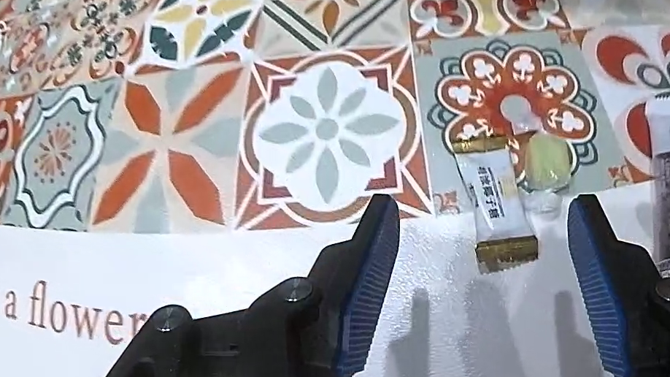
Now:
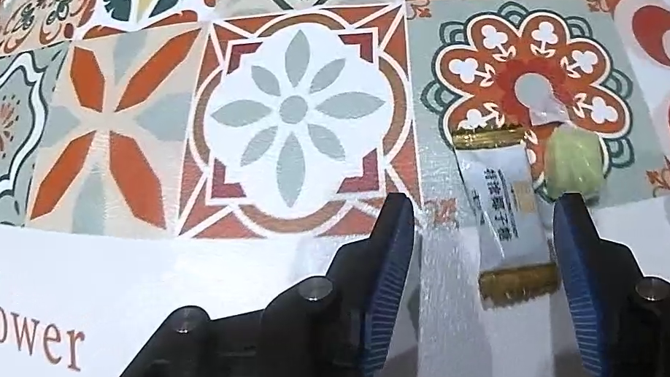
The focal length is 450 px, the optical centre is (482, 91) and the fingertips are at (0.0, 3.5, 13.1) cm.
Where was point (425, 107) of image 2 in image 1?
[431, 123]
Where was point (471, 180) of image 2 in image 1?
[467, 175]
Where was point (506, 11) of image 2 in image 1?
[492, 47]
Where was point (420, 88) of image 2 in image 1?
[426, 110]
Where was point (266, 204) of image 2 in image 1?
[308, 201]
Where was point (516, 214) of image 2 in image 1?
[502, 199]
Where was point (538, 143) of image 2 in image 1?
[520, 148]
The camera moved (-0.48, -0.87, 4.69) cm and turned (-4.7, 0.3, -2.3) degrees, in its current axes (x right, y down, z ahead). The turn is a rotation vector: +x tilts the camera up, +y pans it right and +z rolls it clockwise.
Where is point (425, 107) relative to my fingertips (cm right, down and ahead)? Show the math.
In image 1: (431, 123)
Lens distortion: small
With the camera's turn undone = (431, 123) rotated by (4.7, -0.3, 2.3) degrees = (428, 84)
Parallax in y = 84 - 107 = -23 px
Pixels from centre = 84 - 91 = -7 px
Depth = (focal length · move down - pixels from centre · move ahead) / parallax = (450 · (-0.87) - (-7) · 4.69) / (-23) = (-391.5 - (-32.83)) / (-23) = -358.67 / (-23) = 15.6 cm
Right of the camera = (x - centre x) · depth / focal length = (425 - 482) · 15.6 / 450 = -2.0 cm
Down from the camera = (y - centre y) · depth / focal length = (107 - 91) · 15.6 / 450 = 0.6 cm
Offset = (right, down, depth) - fingertips = (-2.0, 0.6, 15.6) - (0.0, 3.5, 13.1) = (-2.0, -2.9, 2.5) cm
Would the fingertips close on that exact spot? no
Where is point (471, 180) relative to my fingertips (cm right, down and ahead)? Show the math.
In image 1: (467, 175)
Lens distortion: small
With the camera's turn undone = (467, 175) rotated by (4.7, -0.3, 2.3) degrees = (462, 137)
Parallax in y = 137 - 180 = -43 px
Pixels from centre = 137 - 91 = 46 px
Depth = (focal length · move down - pixels from centre · move ahead) / parallax = (450 · (-0.87) - 46 · 4.69) / (-43) = (-391.5 - 215.74) / (-43) = -607.24 / (-43) = 14.1 cm
Right of the camera = (x - centre x) · depth / focal length = (471 - 482) · 14.1 / 450 = -0.3 cm
Down from the camera = (y - centre y) · depth / focal length = (180 - 91) · 14.1 / 450 = 2.8 cm
Offset = (right, down, depth) - fingertips = (-0.3, 2.8, 14.1) - (0.0, 3.5, 13.1) = (-0.3, -0.7, 1.0) cm
Would the fingertips close on that exact spot? maybe
